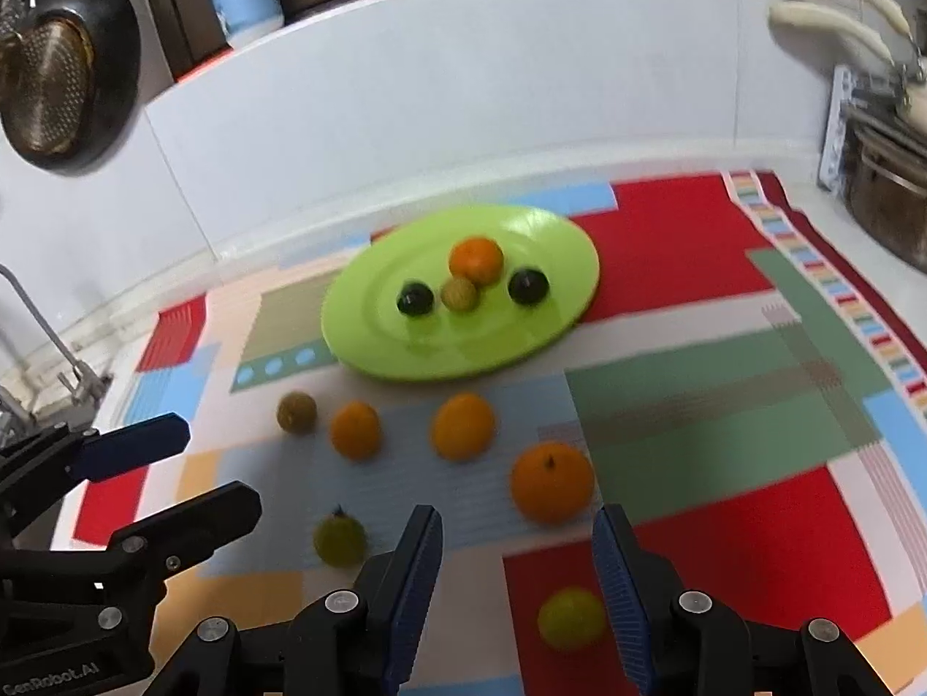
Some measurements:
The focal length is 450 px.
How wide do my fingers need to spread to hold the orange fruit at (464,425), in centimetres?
3.8 centimetres
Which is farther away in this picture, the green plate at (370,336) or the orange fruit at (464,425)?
the green plate
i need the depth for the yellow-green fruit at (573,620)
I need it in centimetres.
16.6 centimetres
